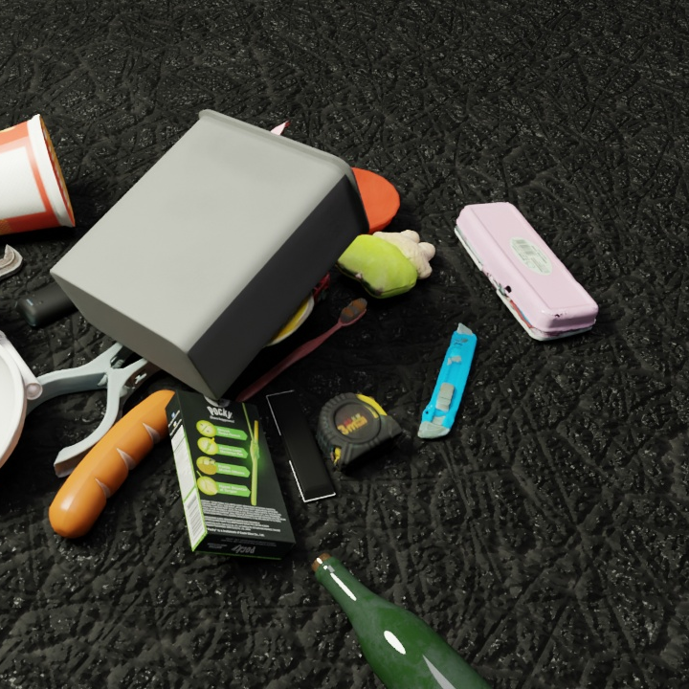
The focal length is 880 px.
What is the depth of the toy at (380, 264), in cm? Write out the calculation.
Edge pixels: (337, 264), (431, 264)
Physical size ≈ 10.1 cm
Apparent size = 431 - 337 = 94 px
Depth = focal length * physical size / apparent size = 880 * 10.1 / 94 = 94.6 cm
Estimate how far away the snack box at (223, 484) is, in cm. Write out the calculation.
Edge pixels: (204, 396), (235, 556)
Physical size ≈ 13.6 cm
Apparent size = sqrt((235 - 204)^2 + (556 - 396)^2) = 163 px
Depth = focal length * physical size / apparent size = 880 * 13.6 / 163 = 73.4 cm
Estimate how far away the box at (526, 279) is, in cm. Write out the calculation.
Edge pixels: (467, 205), (576, 334)
Physical size ≈ 18.3 cm
Apparent size = sqrt((576 - 467)^2 + (334 - 205)^2) = 169 px
Depth = focal length * physical size / apparent size = 880 * 18.3 / 169 = 95.3 cm
